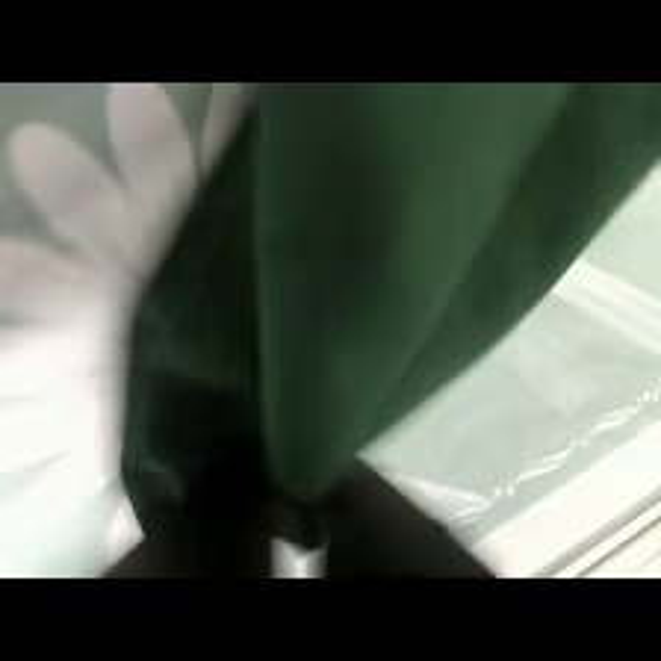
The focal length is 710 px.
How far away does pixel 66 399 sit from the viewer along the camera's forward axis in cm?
15.1

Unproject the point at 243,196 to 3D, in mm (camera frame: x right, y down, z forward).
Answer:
(-13, -29, 142)

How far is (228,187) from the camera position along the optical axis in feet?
0.467

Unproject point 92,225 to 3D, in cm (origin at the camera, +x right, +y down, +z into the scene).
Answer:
(-4.1, -2.2, 13.6)

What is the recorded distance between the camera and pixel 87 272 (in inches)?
5.51

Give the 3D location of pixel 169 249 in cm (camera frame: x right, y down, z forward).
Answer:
(-2.8, -1.9, 14.6)

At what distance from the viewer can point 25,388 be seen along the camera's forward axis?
0.145m

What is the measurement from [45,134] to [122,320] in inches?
1.59

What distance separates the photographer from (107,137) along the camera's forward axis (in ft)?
0.428

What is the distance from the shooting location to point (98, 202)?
0.135 metres

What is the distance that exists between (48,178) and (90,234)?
13 millimetres

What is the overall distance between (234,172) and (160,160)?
15 millimetres

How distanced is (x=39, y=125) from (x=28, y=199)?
13 mm

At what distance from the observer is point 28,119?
0.123 metres

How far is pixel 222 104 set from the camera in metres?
0.137

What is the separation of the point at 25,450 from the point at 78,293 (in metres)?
0.038

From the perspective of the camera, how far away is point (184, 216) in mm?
144
